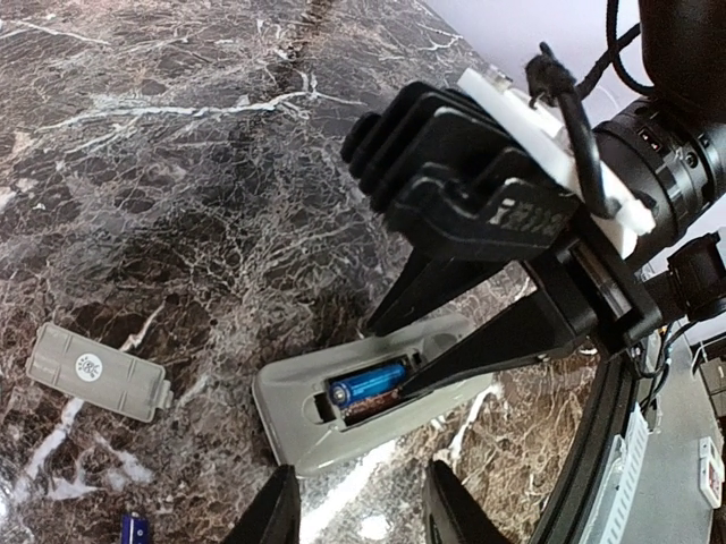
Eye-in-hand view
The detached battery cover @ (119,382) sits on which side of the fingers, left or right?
left
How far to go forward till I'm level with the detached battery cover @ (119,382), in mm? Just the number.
38
